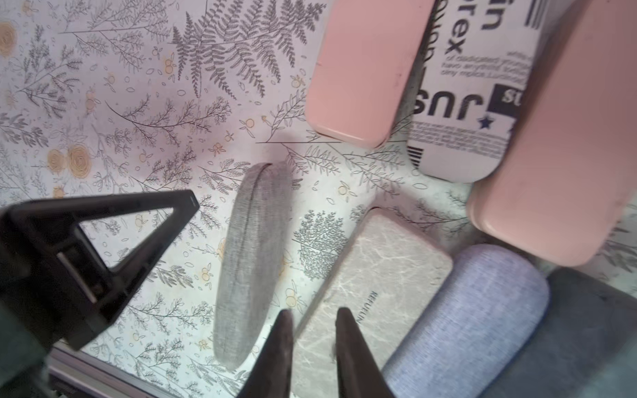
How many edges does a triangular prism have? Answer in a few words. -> Nine edges
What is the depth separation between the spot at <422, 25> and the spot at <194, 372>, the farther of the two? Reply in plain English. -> The spot at <194, 372> is 0.089 m farther back.
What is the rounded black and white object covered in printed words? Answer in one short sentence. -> It looks like a glasses case.
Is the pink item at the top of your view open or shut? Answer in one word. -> Shut
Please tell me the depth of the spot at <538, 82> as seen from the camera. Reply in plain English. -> Somewhere near 0.163 m.
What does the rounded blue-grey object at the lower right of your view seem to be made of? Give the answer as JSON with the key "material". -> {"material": "fabric"}
